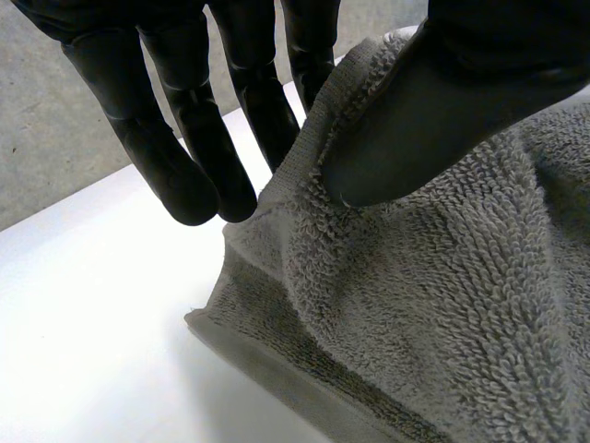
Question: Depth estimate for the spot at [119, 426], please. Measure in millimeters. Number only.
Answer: 219

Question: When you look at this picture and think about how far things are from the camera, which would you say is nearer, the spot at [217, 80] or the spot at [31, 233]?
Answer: spot at [31, 233]

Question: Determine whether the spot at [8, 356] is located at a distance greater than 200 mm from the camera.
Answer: Yep

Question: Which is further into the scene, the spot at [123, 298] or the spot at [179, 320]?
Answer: spot at [123, 298]

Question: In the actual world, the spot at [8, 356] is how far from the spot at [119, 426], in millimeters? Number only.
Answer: 155

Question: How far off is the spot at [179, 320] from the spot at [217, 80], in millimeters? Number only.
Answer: 556

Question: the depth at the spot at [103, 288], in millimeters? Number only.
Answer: 340

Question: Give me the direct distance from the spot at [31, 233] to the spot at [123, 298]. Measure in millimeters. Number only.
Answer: 312

